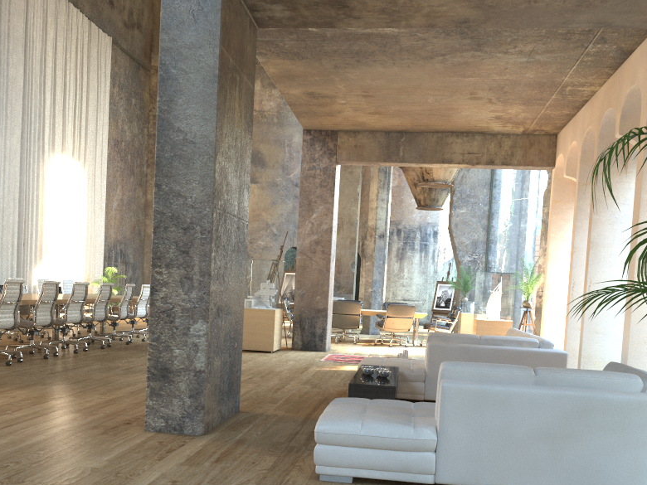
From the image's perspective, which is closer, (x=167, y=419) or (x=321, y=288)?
(x=167, y=419)

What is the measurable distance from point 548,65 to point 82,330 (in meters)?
10.3

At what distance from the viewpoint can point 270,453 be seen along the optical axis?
15.3 ft

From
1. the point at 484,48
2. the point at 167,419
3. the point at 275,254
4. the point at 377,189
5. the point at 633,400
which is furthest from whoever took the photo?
the point at 275,254

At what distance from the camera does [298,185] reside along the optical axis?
2733cm

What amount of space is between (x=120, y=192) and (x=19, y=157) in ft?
22.4

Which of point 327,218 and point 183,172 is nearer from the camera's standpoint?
point 183,172

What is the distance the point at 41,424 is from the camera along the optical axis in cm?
518

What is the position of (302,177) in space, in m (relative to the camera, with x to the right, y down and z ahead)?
(-0.37, -1.11, 12.98)

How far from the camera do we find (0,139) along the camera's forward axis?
1743 centimetres

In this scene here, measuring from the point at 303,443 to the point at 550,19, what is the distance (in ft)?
12.3

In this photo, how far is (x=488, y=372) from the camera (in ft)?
13.4

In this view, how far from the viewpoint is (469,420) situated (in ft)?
13.0

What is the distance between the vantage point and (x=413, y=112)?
11459 millimetres

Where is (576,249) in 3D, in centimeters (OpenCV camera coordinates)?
(359, 11, 1051)

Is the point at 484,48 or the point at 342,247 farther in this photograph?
the point at 342,247

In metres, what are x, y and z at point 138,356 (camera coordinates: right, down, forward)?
(-2.67, 1.63, 10.32)

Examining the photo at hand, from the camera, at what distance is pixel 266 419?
586 cm

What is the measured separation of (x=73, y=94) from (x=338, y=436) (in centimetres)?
1938

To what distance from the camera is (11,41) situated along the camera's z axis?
1805cm

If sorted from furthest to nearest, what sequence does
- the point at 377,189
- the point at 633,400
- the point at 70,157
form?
the point at 70,157 > the point at 377,189 > the point at 633,400

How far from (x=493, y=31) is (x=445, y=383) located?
5028 mm

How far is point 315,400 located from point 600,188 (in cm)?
496
